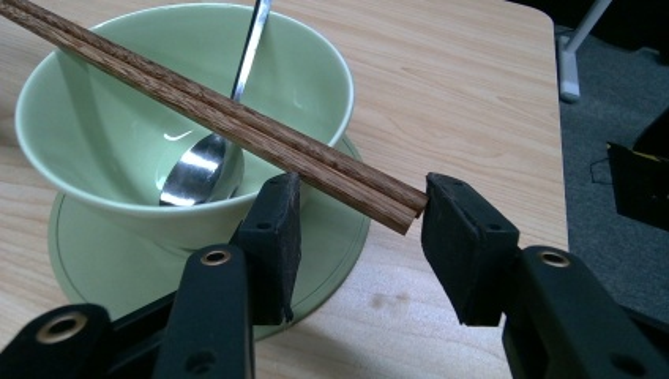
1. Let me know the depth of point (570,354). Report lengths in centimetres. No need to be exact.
Roughly 5 cm.
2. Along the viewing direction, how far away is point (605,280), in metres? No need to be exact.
Depth: 0.90 m.
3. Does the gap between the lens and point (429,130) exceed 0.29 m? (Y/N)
N.
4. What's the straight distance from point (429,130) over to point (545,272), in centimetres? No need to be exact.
Approximately 18 cm.
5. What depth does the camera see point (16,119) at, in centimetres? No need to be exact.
Around 11 cm.
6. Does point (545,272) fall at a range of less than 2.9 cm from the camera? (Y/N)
N.
